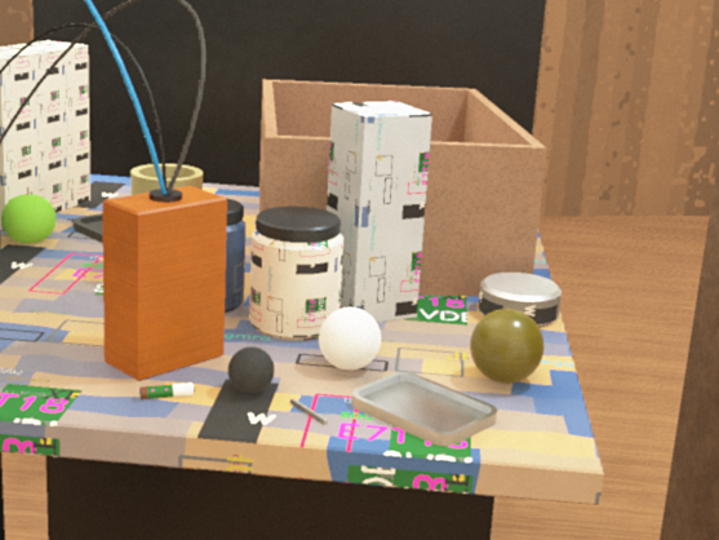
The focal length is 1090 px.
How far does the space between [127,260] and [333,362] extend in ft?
0.668

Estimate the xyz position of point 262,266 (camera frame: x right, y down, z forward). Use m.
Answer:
(-0.092, -0.003, 1.042)

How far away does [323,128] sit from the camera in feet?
5.019

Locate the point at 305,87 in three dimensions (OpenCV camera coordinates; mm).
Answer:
(-75, -253, 1509)

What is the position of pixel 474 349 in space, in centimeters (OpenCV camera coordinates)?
(10.2, 7.1, 97.4)

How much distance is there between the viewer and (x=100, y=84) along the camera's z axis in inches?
73.36

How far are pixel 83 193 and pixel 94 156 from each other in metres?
0.440

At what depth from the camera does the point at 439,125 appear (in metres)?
1.544

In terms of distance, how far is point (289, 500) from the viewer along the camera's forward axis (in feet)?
6.819

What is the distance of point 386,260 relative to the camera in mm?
1099

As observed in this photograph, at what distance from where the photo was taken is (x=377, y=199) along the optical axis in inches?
42.22

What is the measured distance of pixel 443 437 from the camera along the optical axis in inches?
34.04

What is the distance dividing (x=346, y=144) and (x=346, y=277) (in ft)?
0.441

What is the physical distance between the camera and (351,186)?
107.6cm

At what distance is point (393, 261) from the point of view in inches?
43.44
